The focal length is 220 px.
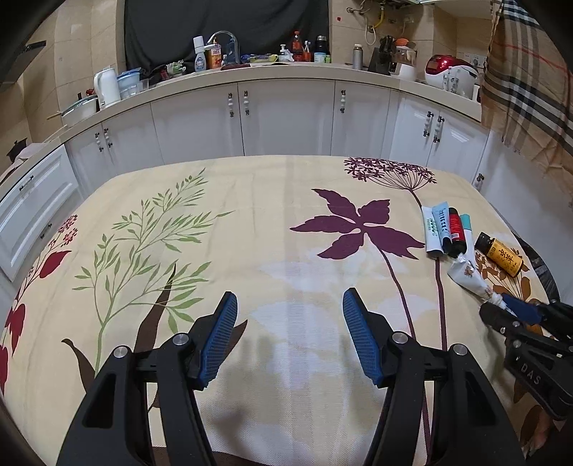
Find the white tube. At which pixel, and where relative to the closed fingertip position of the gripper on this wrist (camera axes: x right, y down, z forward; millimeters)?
[466,274], offset (163, -3, 21)

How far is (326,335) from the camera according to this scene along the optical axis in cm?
14.0

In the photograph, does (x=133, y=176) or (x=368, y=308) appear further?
(x=133, y=176)

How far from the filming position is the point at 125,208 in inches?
10.26

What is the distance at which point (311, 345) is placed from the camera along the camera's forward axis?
5.31 inches

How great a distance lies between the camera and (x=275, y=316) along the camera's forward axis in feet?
0.49

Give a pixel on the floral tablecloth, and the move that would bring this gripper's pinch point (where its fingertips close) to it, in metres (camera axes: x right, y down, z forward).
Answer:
(251,233), offset (-0.037, -0.042, 0.083)

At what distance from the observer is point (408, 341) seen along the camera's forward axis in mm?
72

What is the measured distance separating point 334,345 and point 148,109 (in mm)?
1168

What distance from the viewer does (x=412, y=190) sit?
274 mm

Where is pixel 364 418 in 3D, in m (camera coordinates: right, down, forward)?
(0.046, 0.108, 0.096)

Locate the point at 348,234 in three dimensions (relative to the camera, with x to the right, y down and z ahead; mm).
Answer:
(59, -6, 211)

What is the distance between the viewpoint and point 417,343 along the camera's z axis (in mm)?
69

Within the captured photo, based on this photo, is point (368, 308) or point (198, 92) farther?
point (198, 92)

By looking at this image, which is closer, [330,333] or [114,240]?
[330,333]

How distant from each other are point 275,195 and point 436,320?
0.710 feet

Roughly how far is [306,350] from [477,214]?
31.0 centimetres

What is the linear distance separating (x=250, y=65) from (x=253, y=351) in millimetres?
1095

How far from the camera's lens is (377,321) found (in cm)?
8.8
